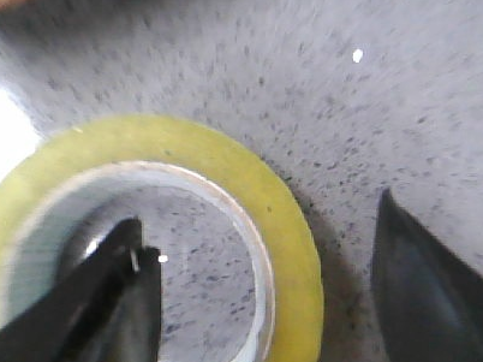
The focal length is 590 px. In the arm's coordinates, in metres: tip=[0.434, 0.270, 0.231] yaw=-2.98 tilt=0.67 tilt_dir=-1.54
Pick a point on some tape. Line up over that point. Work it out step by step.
Tape: pixel (137, 137)
Where the gripper would land: (235, 272)
Gap right in the image: about -0.033 m
Gap up in the image: about 0.040 m
Image right, in the arm's axes = (cos(yaw), sin(yaw)) = (cos(-2.98), sin(-2.98)) = (-0.987, -0.161)
Image up, in the arm's axes = (-sin(yaw), cos(yaw)) = (0.161, -0.987)
Move = gap right * image right + gap up * image up = -0.033 * (-0.987, -0.161) + 0.040 * (0.161, -0.987) = (0.039, -0.034) m
New position = tip + move = (0.434, 0.270) + (0.039, -0.034) = (0.473, 0.236) m
Distance to move = sqrt(0.039^2 + (-0.034)^2) = 0.052 m
Already lined up (within 0.02 m)? 0.052 >= 0.02, so no
